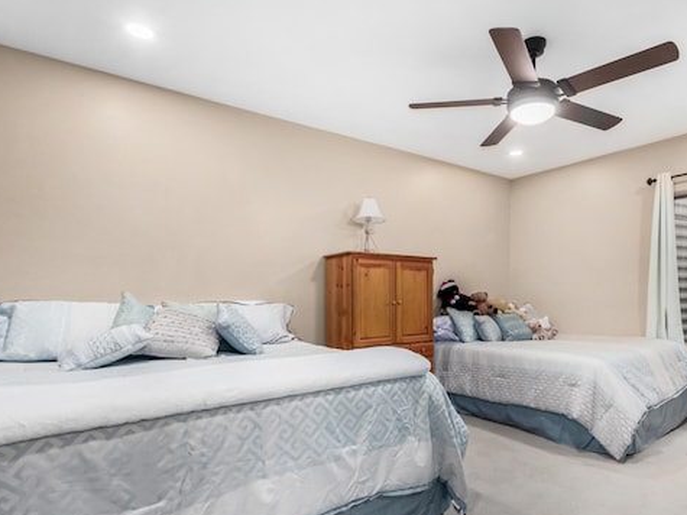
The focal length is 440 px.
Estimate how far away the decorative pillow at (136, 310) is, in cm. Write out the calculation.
Edges: (127, 291), (114, 327)
Real size ≈ 21.4 cm
Size in pixels = √((127 - 114)² + (327 - 291)²) = 38 px
Depth = focal length · real size / size in pixels = 440 · 21.4 / 38 = 247.8 cm
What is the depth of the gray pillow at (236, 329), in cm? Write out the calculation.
Edges: (217, 307), (263, 351)
Real size ≈ 36.7 cm
Size in pixels = √((263 - 217)² + (351 - 307)²) = 64 px
Depth = focal length · real size / size in pixels = 440 · 36.7 / 64 = 252.3 cm
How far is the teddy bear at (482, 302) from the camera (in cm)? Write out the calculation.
Edges: (473, 310), (498, 310)
Real size ≈ 26.1 cm
Size in pixels = 498 - 473 = 25 px
Depth = focal length · real size / size in pixels = 440 · 26.1 / 25 = 459.4 cm
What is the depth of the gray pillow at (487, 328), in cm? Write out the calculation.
Edges: (475, 328), (500, 328)
Real size ≈ 24.7 cm
Size in pixels = 500 - 475 = 25 px
Depth = focal length · real size / size in pixels = 440 · 24.7 / 25 = 434.7 cm
